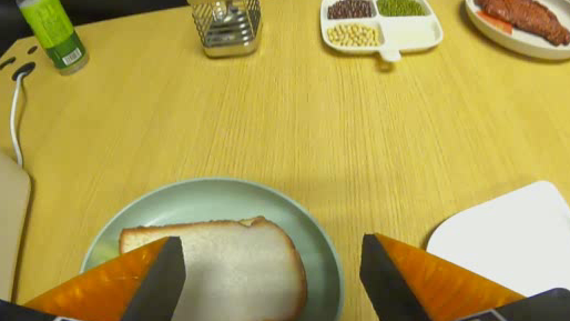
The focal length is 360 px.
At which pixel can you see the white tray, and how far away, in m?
(520, 240), 0.249 m

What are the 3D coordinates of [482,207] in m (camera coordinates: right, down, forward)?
(0.166, 0.052, 0.275)

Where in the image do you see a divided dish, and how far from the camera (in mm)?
(382,21), 447 mm

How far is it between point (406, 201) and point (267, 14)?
0.412 m

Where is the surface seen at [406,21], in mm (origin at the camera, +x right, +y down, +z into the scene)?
(169, -211, 443)

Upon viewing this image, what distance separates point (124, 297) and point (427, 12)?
20.49 inches

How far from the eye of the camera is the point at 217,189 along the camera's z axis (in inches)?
12.07

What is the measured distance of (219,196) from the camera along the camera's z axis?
308 mm

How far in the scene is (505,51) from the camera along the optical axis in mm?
406

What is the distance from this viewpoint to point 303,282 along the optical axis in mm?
245

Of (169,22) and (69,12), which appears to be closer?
(169,22)

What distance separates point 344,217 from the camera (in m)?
0.301

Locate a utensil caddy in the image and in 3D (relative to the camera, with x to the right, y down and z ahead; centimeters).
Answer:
(225, 12), at (-7.6, -21.3, 42.1)

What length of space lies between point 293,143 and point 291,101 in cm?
7.0

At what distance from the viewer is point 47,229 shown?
318mm

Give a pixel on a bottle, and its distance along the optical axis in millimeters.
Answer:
[50, 18], 428 millimeters

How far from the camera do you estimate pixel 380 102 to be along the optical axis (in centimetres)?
38.2

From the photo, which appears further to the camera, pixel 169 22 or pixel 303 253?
pixel 169 22

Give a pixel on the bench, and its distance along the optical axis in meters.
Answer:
(332, 129), 0.366 meters

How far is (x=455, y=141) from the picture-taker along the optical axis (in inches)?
13.09

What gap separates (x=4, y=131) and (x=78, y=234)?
271 mm

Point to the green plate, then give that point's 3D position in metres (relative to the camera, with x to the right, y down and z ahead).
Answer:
[321, 262], at (0.027, 0.089, 0.265)

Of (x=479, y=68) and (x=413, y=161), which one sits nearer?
(x=413, y=161)
